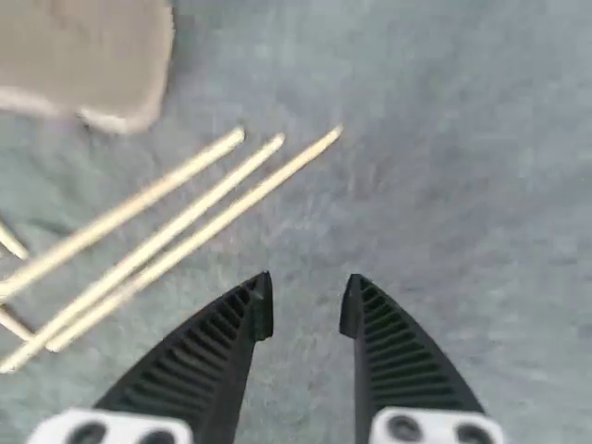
Measure how far the surface at column 378, row 205 and the surface at column 236, row 52 are from each other. Report lengths in millimeters. Format: JSON
=> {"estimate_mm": 109}
Guess how far the surface at column 501, row 273 is from the lens. Report lengths in millimeters. Format: JSON
=> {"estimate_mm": 236}
Depth estimate for the surface at column 550, row 429, please. Report lengths in millimeters. Format: JSON
=> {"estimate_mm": 251}
